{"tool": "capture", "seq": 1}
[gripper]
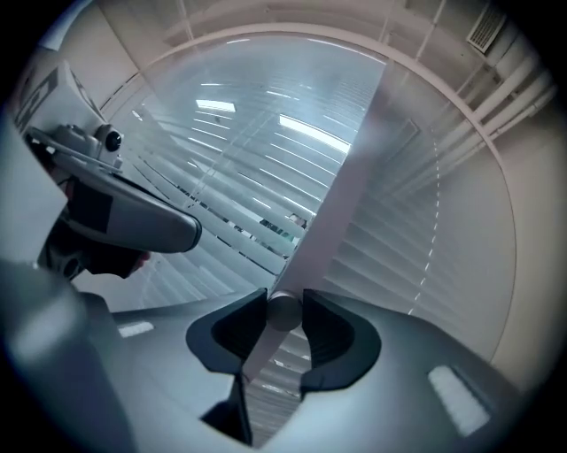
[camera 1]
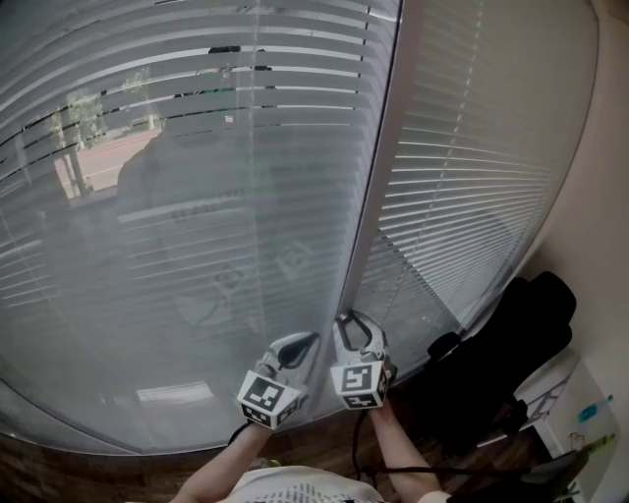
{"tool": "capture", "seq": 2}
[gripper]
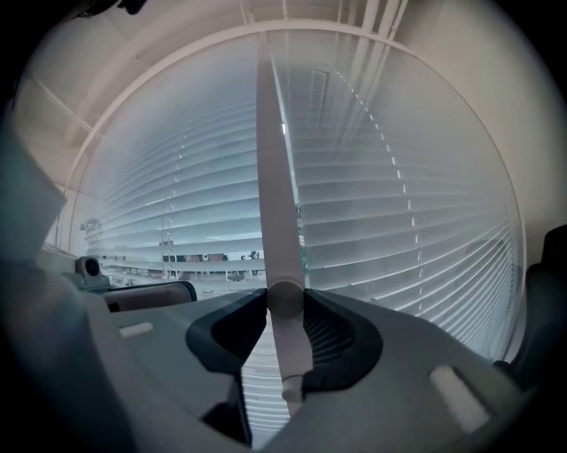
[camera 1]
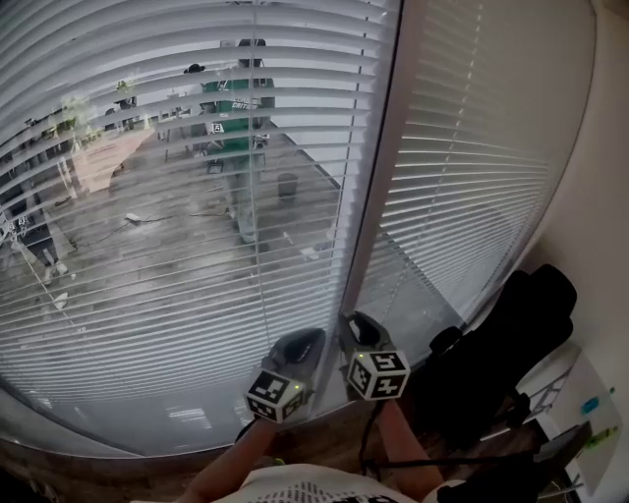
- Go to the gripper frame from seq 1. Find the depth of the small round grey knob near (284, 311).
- 9.5cm
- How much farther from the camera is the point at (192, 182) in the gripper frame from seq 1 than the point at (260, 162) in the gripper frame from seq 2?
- 5.0cm
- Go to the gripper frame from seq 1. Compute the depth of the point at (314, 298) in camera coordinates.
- 8.3cm
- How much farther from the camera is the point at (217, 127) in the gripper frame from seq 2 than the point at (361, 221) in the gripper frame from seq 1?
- 5.0cm
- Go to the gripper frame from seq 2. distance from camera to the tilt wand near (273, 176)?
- 11.6cm
